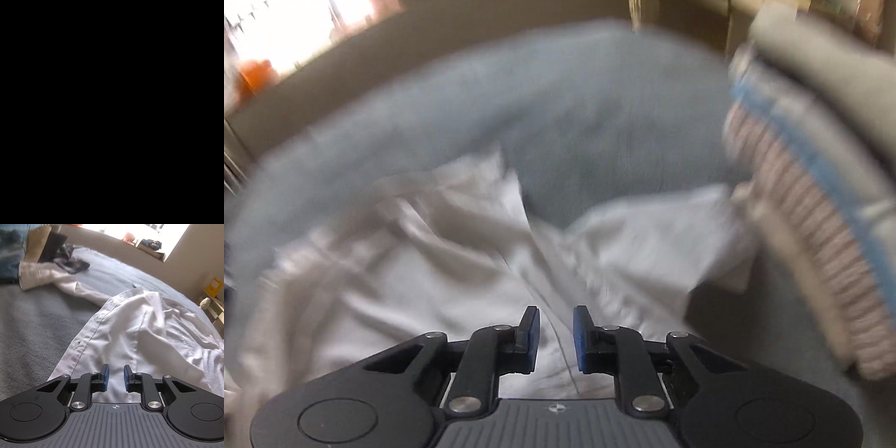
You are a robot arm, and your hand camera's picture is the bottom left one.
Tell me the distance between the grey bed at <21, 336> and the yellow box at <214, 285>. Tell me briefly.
I'd say 193.4 cm.
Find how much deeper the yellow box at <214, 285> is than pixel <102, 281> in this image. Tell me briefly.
Looks like 82.4 cm.
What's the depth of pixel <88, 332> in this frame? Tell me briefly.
Roughly 19.5 cm.
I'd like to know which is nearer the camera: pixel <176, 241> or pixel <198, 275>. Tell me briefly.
The closer one is pixel <176, 241>.
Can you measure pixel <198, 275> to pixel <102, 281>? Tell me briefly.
Best guess: 160.7 cm.
